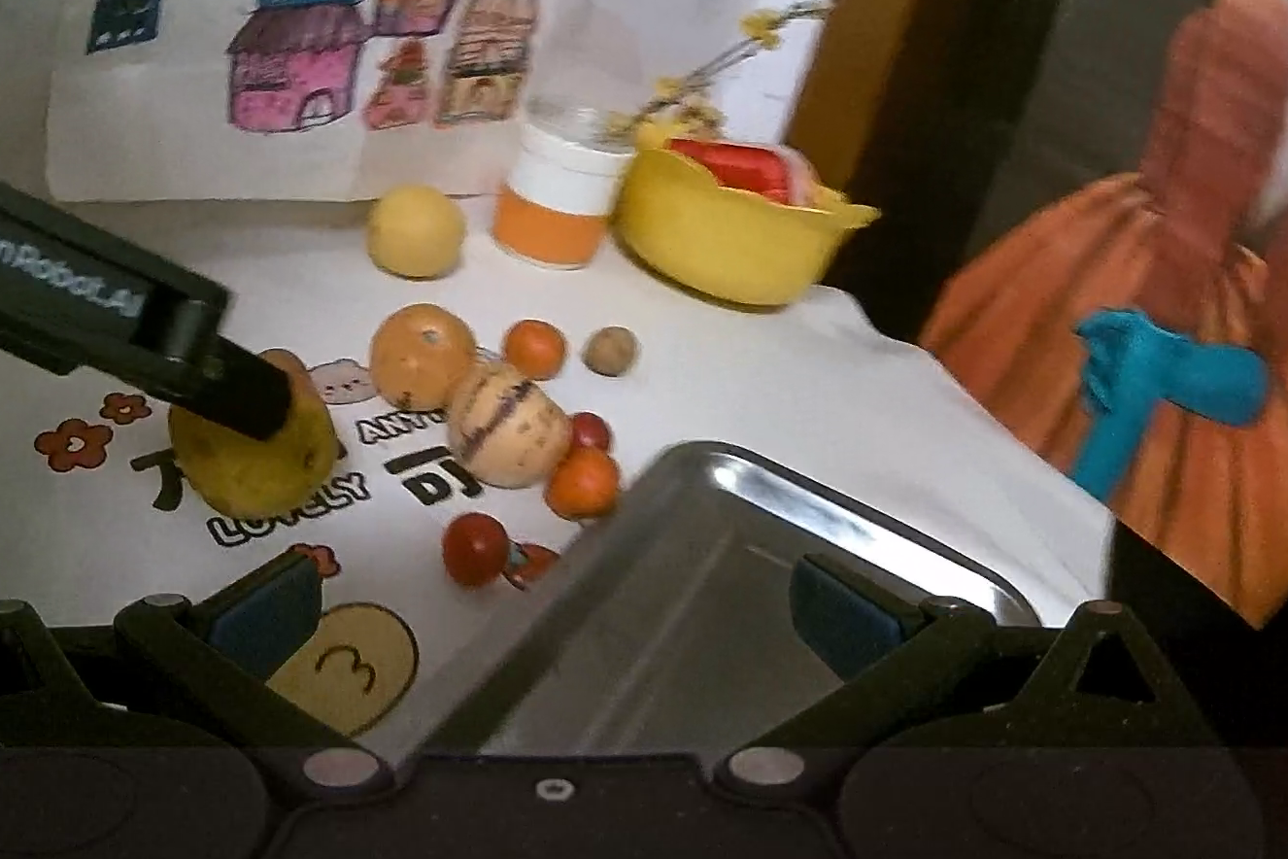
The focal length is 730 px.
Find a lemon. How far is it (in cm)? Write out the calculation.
Pixel: (414, 223)
Opposite edges: (368, 220), (461, 242)
Size in the image = √((461 - 368)² + (242 - 220)²) = 96 px
Actual size ≈ 5.7 cm
Depth = focal length · actual size / size in the image = 730 · 5.7 / 96 = 43.3 cm
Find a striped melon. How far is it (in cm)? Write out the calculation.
Pixel: (506, 426)
Opposite edges: (455, 389), (553, 469)
Size in the image = √((553 - 455)² + (469 - 389)²) = 127 px
Actual size ≈ 4.9 cm
Depth = focal length · actual size / size in the image = 730 · 4.9 / 127 = 28.2 cm
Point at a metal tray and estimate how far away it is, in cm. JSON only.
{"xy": [657, 640], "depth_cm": 24.8}
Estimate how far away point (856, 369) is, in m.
0.527
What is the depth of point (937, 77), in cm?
67.0
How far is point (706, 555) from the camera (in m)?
0.296
